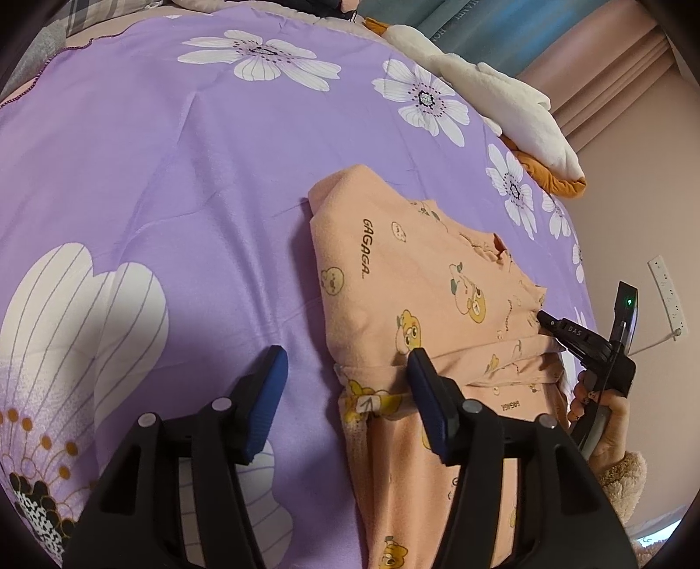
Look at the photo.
| range to the purple flowered bedspread at (175, 175) (metres) | 0.11 |
| line length the spot at pixel (340, 135) to the purple flowered bedspread at (175, 175) (metres) | 0.16 |
| range to the spot at pixel (278, 377) (metres) | 0.10 |
| the spot at pixel (306, 437) z-depth (metres) | 0.09 |
